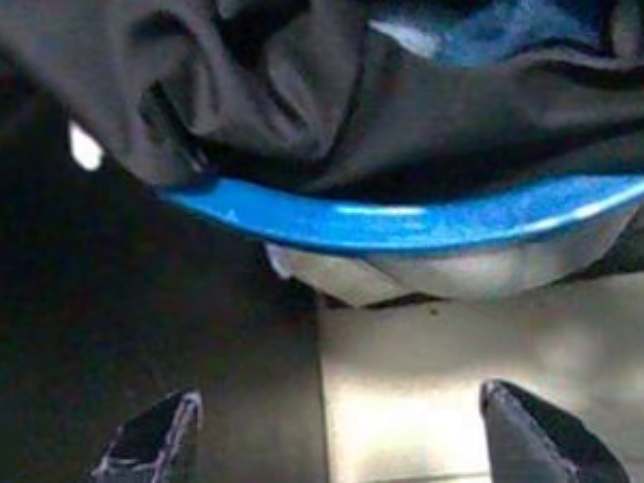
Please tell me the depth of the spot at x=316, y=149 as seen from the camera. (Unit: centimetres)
26.1 cm
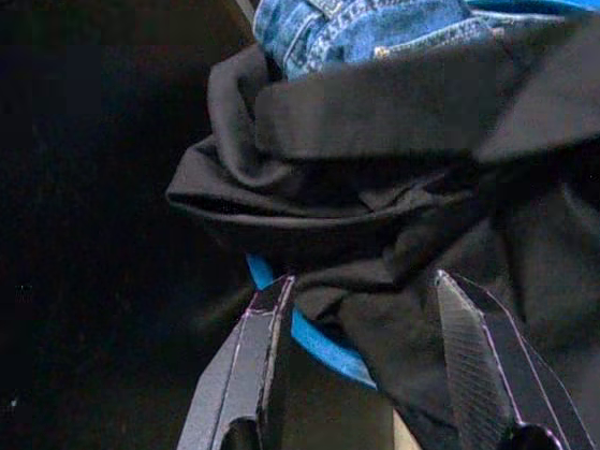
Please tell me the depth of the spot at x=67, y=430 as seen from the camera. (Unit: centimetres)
19.0 cm
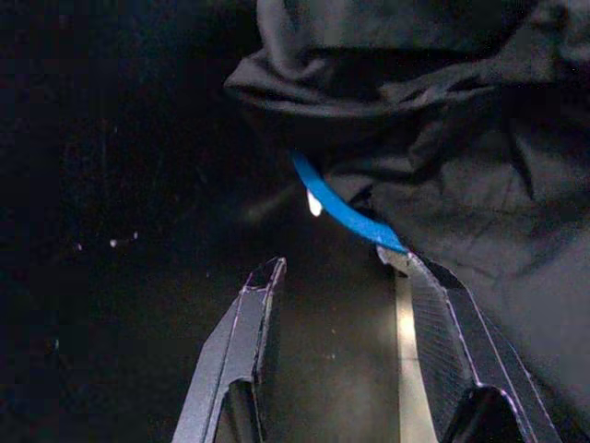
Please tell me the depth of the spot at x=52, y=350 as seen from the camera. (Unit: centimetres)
14.5 cm
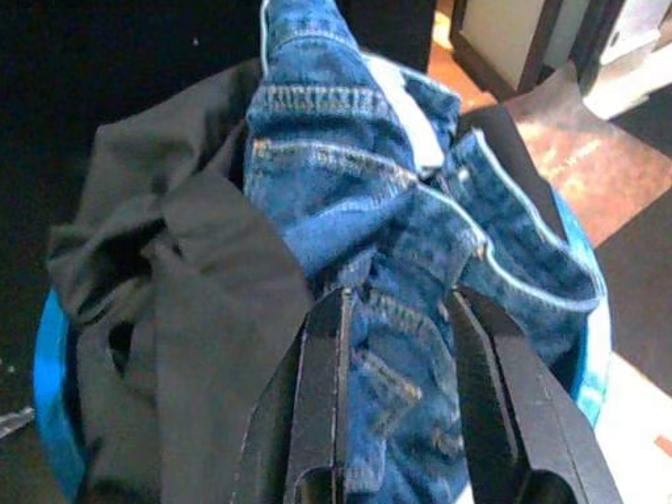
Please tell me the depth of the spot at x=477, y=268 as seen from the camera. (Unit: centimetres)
25.4 cm
